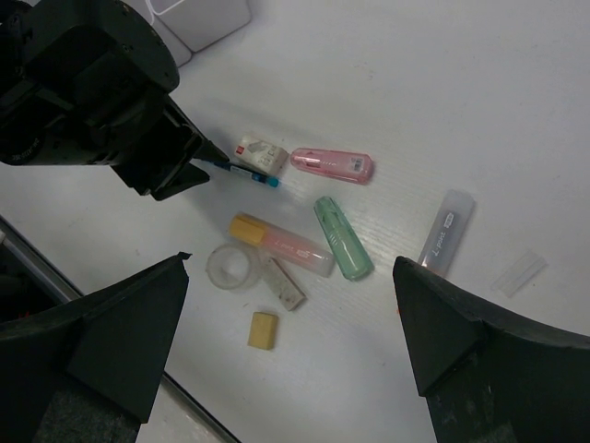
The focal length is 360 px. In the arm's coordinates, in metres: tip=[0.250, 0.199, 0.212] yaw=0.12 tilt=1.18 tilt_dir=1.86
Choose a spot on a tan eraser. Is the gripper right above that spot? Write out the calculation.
Tan eraser: at (263, 329)
Where the gripper would land: (379, 295)
Error right in the image ≈ -0.110 m
Error up in the image ≈ -0.031 m
Image right, in the arm's axes = (cos(yaw), sin(yaw)) = (cos(0.12), sin(0.12)) = (0.993, 0.120)
Image up, in the arm's axes = (-sin(yaw), cos(yaw)) = (-0.120, 0.993)
Move = error right × image right + error up × image up = -0.110 × (0.993, 0.120) + (-0.031) × (-0.120, 0.993) = (-0.106, -0.044) m
Target = tip + move = (0.250, 0.199) + (-0.106, -0.044) = (0.144, 0.155) m
Length of the move = √((-0.106)² + (-0.044)²) = 0.115 m
Lined up (within 0.02 m)? 0.115 ≥ 0.02, so no
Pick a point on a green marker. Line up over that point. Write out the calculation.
Green marker: at (344, 239)
Where the gripper would land: (379, 295)
Error right in the image ≈ -0.027 m
Error up in the image ≈ 0.051 m
Image right, in the arm's axes = (cos(yaw), sin(yaw)) = (cos(0.12), sin(0.12)) = (0.993, 0.120)
Image up, in the arm's axes = (-sin(yaw), cos(yaw)) = (-0.120, 0.993)
Move = error right × image right + error up × image up = -0.027 × (0.993, 0.120) + 0.051 × (-0.120, 0.993) = (-0.033, 0.047) m
Target = tip + move = (0.250, 0.199) + (-0.033, 0.047) = (0.217, 0.246) m
Length of the move = √((-0.033)² + 0.047²) = 0.057 m
Lined up before the move (within 0.02 m)? 0.057 ≥ 0.02, so no
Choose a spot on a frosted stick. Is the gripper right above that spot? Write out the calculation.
Frosted stick: at (445, 232)
Where the gripper would land: (379, 295)
Error right in the image ≈ 0.060 m
Error up in the image ≈ 0.049 m
Image right, in the arm's axes = (cos(yaw), sin(yaw)) = (cos(0.12), sin(0.12)) = (0.993, 0.120)
Image up, in the arm's axes = (-sin(yaw), cos(yaw)) = (-0.120, 0.993)
Move = error right × image right + error up × image up = 0.060 × (0.993, 0.120) + 0.049 × (-0.120, 0.993) = (0.054, 0.056) m
Target = tip + move = (0.250, 0.199) + (0.054, 0.056) = (0.304, 0.255) m
Length of the move = √(0.054² + 0.056²) = 0.078 m
Lined up (within 0.02 m)? 0.078 ≥ 0.02, so no
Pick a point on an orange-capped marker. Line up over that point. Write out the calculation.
Orange-capped marker: at (280, 245)
Where the gripper would land: (379, 295)
Error right in the image ≈ -0.092 m
Error up in the image ≈ 0.049 m
Image right, in the arm's axes = (cos(yaw), sin(yaw)) = (cos(0.12), sin(0.12)) = (0.993, 0.120)
Image up, in the arm's axes = (-sin(yaw), cos(yaw)) = (-0.120, 0.993)
Move = error right × image right + error up × image up = -0.092 × (0.993, 0.120) + 0.049 × (-0.120, 0.993) = (-0.097, 0.038) m
Target = tip + move = (0.250, 0.199) + (-0.097, 0.038) = (0.153, 0.237) m
Length of the move = √((-0.097)² + 0.038²) = 0.104 m
Lined up before the move (within 0.02 m)? 0.104 ≥ 0.02, so no
